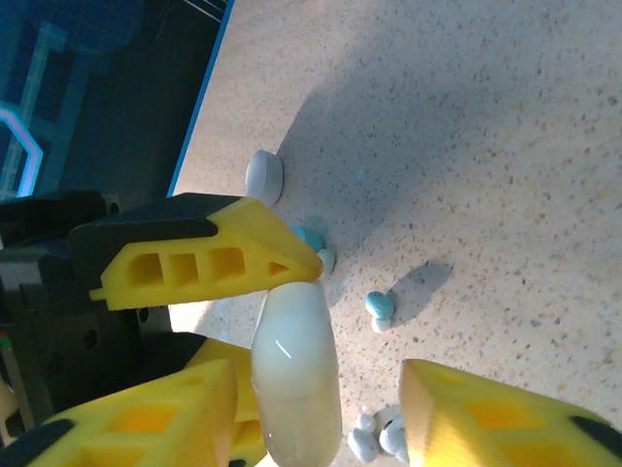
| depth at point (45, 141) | 0.609 meters |
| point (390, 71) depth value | 0.307 meters |
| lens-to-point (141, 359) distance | 0.151 meters |
